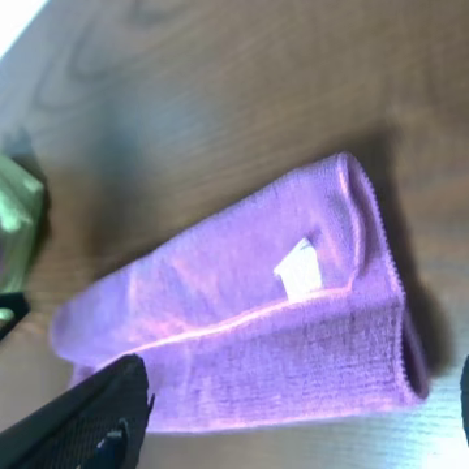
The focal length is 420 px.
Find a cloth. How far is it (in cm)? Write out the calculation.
Location: (263, 358)
Edge pixels: (199, 224), (261, 425)
Span in pixels = √((261 − 199)² + (425 − 224)²) = 210 px
Physical span ≈ 11.4 cm
Distance from the camera = focal length × physical span / span in pixels = 420 × 11.4 / 210 = 22.8 cm
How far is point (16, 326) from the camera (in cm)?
26.6
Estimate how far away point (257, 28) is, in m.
0.25
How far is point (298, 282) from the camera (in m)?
0.21
